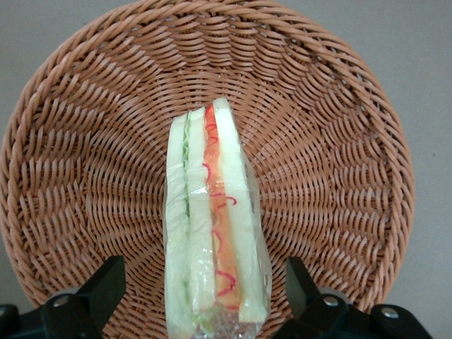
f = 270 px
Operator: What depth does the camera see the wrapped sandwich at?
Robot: 12.9 cm.
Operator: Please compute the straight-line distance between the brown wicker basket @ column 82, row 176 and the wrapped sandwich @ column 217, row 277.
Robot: 16.5 cm.
